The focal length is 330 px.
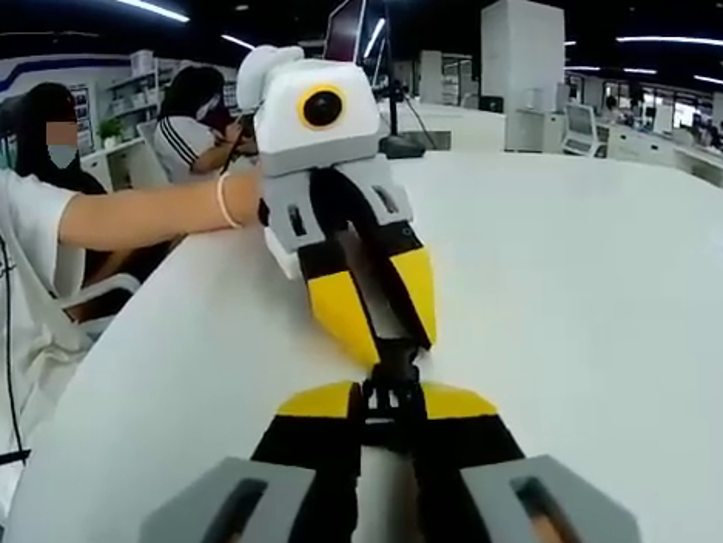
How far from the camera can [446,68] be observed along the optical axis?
4950 millimetres

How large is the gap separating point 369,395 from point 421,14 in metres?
6.100

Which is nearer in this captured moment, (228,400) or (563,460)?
(563,460)

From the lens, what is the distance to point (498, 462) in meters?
0.065

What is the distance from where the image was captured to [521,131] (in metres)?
3.691

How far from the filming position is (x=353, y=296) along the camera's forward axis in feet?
0.505

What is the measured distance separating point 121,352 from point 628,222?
48.2cm

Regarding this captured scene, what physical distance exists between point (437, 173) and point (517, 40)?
4.585m

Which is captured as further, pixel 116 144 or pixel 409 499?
pixel 116 144

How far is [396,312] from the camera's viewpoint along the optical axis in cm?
17.8

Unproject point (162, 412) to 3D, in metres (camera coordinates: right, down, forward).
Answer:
(-0.095, 0.068, 0.125)

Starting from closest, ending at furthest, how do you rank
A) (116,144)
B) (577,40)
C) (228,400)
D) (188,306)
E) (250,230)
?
(228,400)
(188,306)
(250,230)
(116,144)
(577,40)

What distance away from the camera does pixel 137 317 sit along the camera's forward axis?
18.7 centimetres

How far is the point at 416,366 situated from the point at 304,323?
70 mm

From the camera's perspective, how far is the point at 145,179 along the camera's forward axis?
317.2 cm

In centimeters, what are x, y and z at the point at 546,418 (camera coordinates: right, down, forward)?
(7.7, 6.5, 11.3)

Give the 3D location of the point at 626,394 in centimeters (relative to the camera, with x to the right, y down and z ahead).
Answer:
(12.5, 6.3, 11.1)

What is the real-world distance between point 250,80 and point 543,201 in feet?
1.110

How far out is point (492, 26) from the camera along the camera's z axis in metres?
3.555

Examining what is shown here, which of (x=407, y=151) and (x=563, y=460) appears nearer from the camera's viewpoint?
(x=563, y=460)

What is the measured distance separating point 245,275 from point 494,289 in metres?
0.174

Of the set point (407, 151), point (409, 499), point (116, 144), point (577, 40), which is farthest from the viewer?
point (577, 40)

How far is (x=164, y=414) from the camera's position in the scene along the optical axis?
0.124 m
